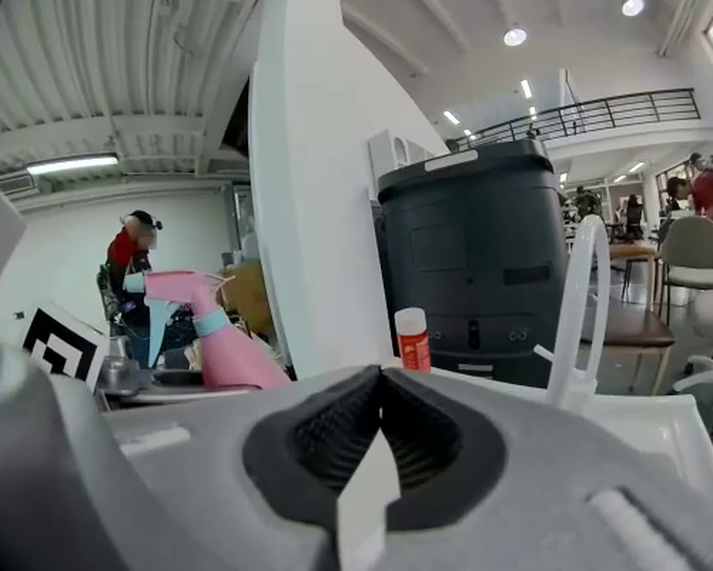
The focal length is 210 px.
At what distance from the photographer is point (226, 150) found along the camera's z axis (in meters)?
2.29

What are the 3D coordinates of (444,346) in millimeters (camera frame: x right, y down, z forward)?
(260, 186, 610)

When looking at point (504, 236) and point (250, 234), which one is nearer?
point (504, 236)

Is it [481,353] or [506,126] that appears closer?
[481,353]

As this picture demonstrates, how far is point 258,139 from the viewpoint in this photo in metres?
0.55

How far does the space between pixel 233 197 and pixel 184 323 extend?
135.4 cm

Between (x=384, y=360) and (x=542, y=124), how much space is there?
666.7 centimetres

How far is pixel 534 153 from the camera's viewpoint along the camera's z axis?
342mm

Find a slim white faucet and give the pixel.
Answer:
(579, 311)

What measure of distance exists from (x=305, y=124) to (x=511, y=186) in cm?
53.1

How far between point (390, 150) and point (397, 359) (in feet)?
5.96

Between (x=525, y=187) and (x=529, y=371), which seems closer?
(x=525, y=187)

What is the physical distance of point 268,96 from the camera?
45.9 centimetres

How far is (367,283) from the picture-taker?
60.1 centimetres

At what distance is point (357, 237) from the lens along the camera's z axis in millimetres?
572

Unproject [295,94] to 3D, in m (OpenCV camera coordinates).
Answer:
(-0.162, -0.469, 0.415)

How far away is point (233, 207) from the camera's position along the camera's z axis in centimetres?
199.6

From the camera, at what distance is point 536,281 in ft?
1.43
